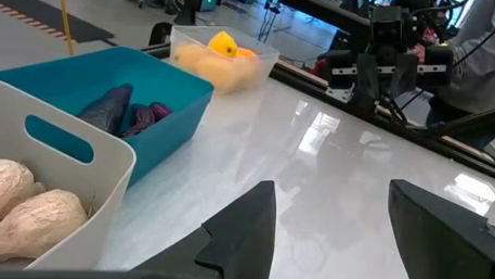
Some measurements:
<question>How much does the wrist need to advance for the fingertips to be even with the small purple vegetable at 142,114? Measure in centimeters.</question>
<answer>About 28.3 centimeters.</answer>
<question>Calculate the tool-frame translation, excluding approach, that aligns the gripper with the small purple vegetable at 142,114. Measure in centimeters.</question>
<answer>Shift 18.7 centimeters left and 5.2 centimeters down.</answer>
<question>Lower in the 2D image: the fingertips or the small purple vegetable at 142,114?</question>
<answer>The fingertips are lower in the 2D image.</answer>
